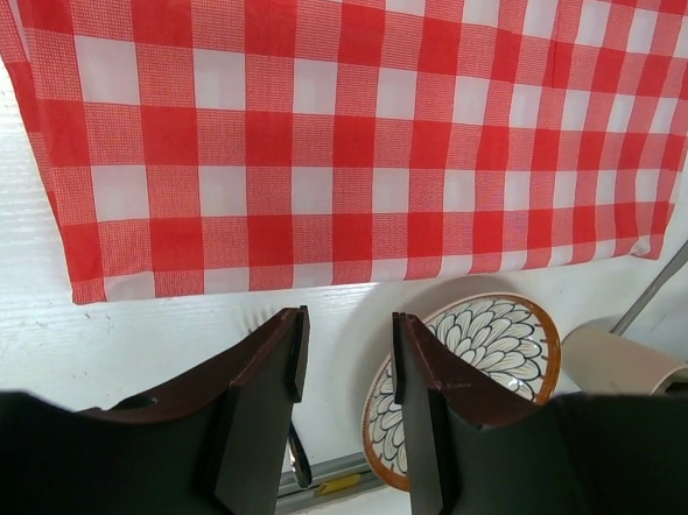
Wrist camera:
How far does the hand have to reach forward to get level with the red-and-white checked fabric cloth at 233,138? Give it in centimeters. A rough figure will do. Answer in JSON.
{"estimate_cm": 15}
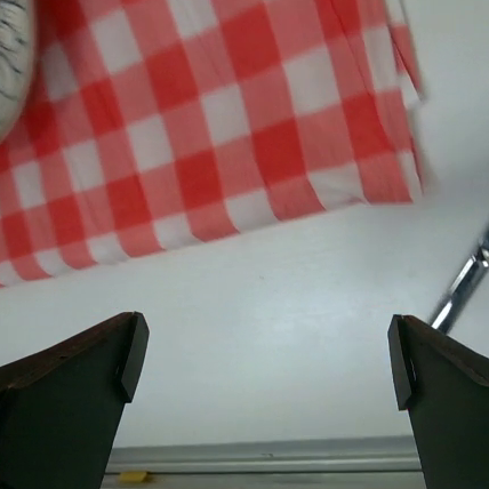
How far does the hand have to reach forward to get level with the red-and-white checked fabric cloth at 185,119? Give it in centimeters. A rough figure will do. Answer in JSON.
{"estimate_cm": 17}
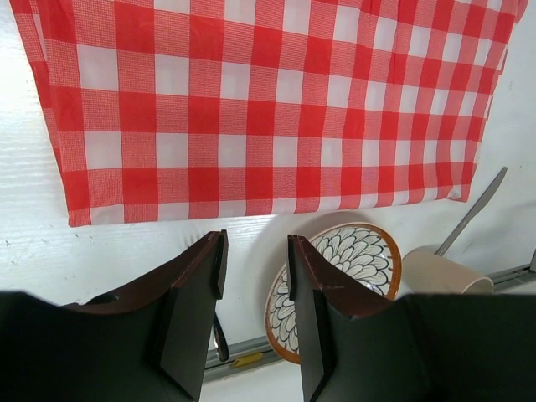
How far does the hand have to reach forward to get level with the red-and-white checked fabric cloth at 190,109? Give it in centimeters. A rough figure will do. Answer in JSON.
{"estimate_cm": 17}
